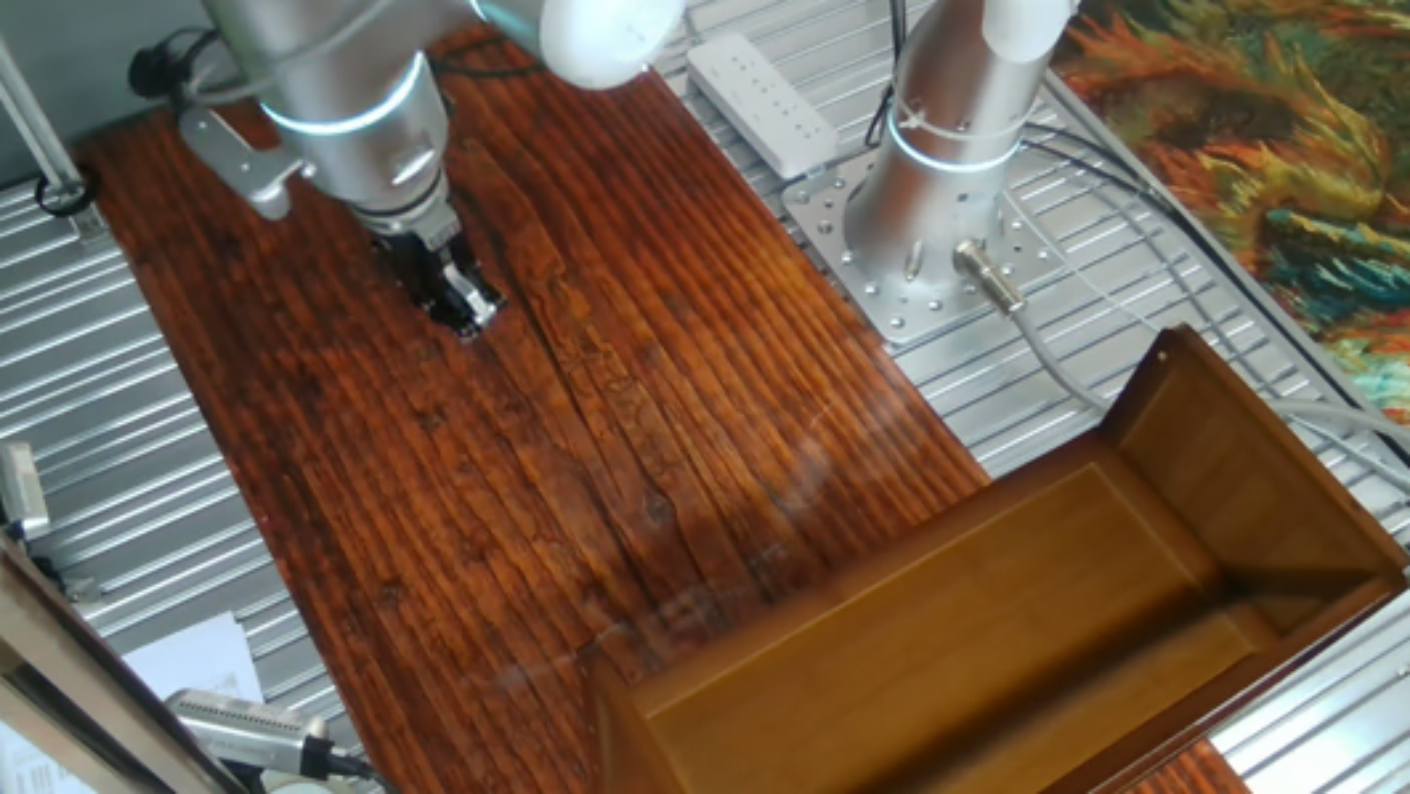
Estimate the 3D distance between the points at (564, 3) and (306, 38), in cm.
13.8
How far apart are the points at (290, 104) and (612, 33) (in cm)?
19.1
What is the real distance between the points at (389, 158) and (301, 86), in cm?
8.1
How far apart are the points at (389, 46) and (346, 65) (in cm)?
2.9
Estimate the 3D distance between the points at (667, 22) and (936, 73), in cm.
44.8
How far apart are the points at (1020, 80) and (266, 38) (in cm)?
64.9
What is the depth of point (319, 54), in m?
0.647
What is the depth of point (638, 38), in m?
0.648
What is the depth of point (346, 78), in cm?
66.9
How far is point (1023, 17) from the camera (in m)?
0.950
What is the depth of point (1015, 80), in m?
1.025
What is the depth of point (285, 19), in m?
0.621
